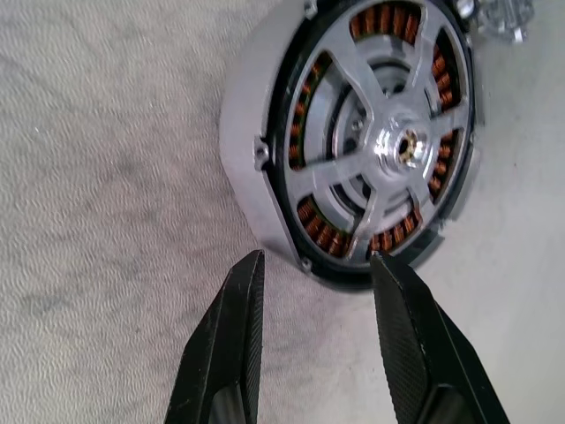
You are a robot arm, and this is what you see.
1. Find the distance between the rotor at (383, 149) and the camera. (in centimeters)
It's roughly 10.9 cm from the lens.
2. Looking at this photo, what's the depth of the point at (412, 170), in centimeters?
I'd say 11.9 cm.
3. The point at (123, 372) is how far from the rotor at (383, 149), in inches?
The distance is about 4.3 in.
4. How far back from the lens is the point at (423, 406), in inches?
Its depth is about 2.5 in.
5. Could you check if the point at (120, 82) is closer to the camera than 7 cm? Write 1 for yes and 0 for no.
0
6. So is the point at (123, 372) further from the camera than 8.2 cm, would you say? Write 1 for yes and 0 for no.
1
